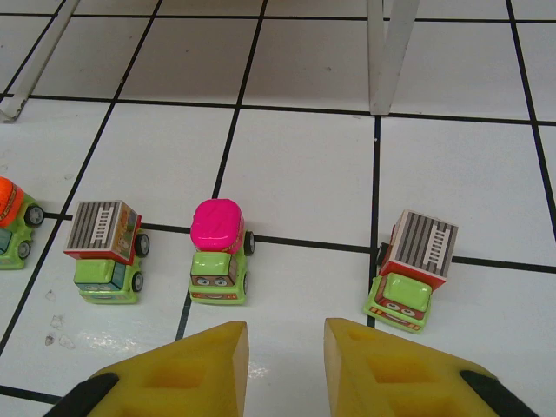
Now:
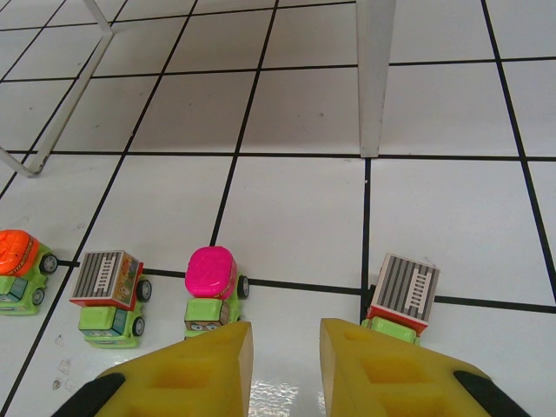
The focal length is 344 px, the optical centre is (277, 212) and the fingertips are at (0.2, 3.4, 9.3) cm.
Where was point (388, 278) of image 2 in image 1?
[406, 234]
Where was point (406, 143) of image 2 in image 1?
[416, 102]
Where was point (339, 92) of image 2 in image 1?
[347, 46]
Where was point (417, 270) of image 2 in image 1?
[435, 227]
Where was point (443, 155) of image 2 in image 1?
[454, 116]
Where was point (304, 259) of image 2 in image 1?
[312, 216]
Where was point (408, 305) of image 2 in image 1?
[427, 261]
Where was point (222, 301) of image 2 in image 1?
[231, 256]
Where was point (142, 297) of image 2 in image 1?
[140, 252]
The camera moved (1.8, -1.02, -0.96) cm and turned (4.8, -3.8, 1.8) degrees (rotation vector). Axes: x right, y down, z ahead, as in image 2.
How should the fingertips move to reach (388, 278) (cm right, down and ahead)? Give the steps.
Match in image 1: (406, 234)
Lens distortion: small
Without the rotation = (406, 234) rotated by (-4.8, 3.8, -1.8) degrees = (435, 260)
Shift in x = 435 - 388 = 47 px
Pixels from centre = 435 - 277 = 158 px
Depth = (focal length × move right - pixels from centre × move ahead) / shift = (344 × 1.8 - 158 × (-0.96)) / 47 = (619.2 - (-151.68)) / 47 = 770.88 / 47 = 16.4 cm
Right of the camera = (x - centre x) × depth / focal length = (388 - 277) × 16.4 / 344 = 5.3 cm
Down from the camera = (y - centre y) × depth / focal length = (278 - 212) × 16.4 / 344 = 3.1 cm
Offset = (right, down, depth) - fingertips = (5.3, 3.1, 16.4) - (0.2, 3.4, 9.3) = (5.1, -0.3, 7.1) cm
Would closing now pinch that exact spot? no
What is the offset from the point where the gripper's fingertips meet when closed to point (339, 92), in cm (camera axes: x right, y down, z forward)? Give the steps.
Match in image 1: (347, 46)
Lens distortion: small
Without the rotation = (347, 46) rotated by (-4.8, 3.8, -1.8) degrees = (363, 76)
Shift in x = 363 - 339 = 24 px
Pixels from centre = 363 - 277 = 86 px
Depth = (focal length × move right - pixels from centre × move ahead) / shift = (344 × 1.8 - 86 × (-0.96)) / 24 = (619.2 - (-82.56)) / 24 = 701.76 / 24 = 29.2 cm
Right of the camera = (x - centre x) × depth / focal length = (339 - 277) × 29.2 / 344 = 5.3 cm
Down from the camera = (y - centre y) × depth / focal length = (92 - 212) × 29.2 / 344 = -10.2 cm
Offset = (right, down, depth) - fingertips = (5.3, -10.2, 29.2) - (0.2, 3.4, 9.3) = (5.1, -13.6, 19.9) cm
Would closing now pinch that exact spot? no
